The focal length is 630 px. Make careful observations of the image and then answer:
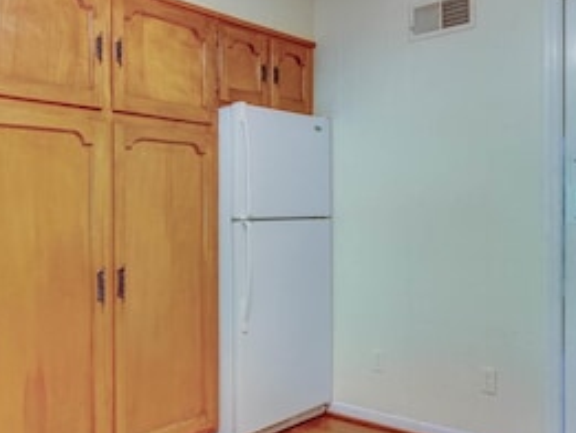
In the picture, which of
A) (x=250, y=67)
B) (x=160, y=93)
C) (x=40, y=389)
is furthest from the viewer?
(x=250, y=67)

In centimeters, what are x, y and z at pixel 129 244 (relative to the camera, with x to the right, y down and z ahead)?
(-69, 12, 268)

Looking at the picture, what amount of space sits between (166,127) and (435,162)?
1.38m

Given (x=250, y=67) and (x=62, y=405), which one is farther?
(x=250, y=67)

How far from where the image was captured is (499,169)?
10.2 ft

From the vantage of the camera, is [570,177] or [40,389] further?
[570,177]

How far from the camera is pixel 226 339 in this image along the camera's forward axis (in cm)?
309

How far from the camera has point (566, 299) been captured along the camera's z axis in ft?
9.68

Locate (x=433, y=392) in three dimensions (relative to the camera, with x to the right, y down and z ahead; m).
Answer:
(0.73, 0.90, 3.30)

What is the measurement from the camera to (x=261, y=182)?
124 inches

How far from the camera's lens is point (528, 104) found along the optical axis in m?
3.01

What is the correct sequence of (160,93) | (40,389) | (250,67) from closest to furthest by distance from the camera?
(40,389)
(160,93)
(250,67)

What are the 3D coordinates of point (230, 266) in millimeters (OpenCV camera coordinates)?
(-291, 244, 3087)

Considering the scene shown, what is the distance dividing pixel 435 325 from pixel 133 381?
155cm

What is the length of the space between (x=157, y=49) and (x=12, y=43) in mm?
711

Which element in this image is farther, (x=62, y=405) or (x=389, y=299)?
(x=389, y=299)

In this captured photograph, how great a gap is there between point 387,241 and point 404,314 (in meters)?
0.40

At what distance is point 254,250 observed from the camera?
311 cm

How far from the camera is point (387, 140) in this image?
3.46m

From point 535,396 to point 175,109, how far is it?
83.5 inches

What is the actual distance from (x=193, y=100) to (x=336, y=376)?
178 centimetres

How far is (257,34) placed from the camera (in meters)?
3.34

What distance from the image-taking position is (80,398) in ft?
8.10
